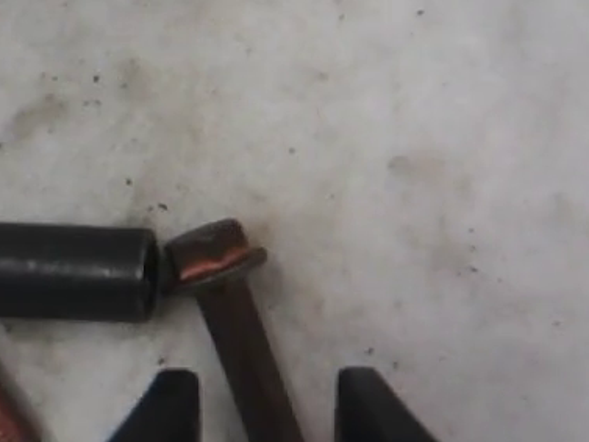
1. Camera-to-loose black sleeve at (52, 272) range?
13.2 cm
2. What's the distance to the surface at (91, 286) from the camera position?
13.3 cm
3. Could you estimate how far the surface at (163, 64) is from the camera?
14.7 cm
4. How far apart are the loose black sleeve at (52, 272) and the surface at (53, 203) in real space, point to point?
2.0 cm
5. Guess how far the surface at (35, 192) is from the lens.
14.7 cm
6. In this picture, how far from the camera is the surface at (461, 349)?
15.1 cm
